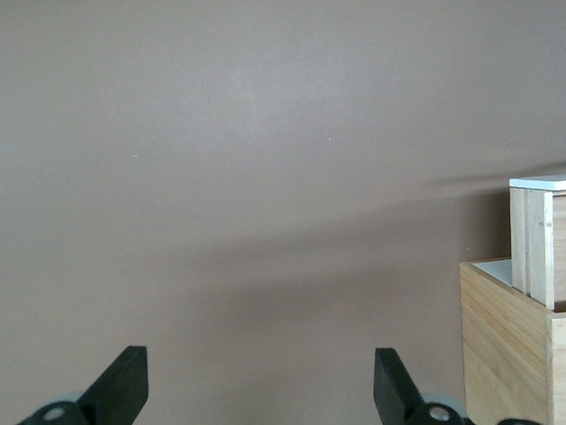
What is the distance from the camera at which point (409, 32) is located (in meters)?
0.527

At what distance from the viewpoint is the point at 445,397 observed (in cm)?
61.6

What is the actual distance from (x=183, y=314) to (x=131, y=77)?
1.161 ft

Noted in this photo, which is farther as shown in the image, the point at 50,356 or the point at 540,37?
the point at 50,356

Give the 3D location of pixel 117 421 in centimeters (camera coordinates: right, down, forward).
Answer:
(-5.4, 6.8, 12.6)

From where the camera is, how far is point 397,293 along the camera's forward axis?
588 millimetres

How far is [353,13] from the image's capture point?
0.522 metres

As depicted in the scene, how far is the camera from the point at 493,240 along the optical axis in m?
0.576

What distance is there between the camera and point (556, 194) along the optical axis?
41.2cm

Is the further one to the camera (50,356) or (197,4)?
(50,356)

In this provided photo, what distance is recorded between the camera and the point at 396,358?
0.140 m

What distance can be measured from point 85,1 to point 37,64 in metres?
0.109

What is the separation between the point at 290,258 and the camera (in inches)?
22.79

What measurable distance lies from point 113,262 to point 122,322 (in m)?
0.095

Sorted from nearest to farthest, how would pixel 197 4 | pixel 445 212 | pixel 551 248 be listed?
pixel 551 248 → pixel 197 4 → pixel 445 212

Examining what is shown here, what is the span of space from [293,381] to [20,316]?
1.421 ft

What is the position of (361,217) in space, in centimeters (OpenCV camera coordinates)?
(11.5, 0.8, 56.9)

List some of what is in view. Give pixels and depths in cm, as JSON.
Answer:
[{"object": "drawer", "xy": [563, 245], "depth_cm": 43.6}]
